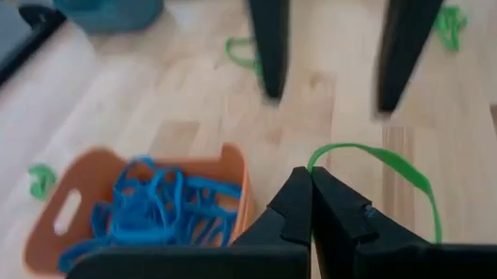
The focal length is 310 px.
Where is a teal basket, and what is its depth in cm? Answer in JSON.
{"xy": [106, 14], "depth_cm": 44.0}
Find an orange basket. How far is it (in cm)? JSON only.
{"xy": [94, 171], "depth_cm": 25.9}
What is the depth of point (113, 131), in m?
0.349
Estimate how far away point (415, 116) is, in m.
0.286
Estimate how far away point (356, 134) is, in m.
0.285
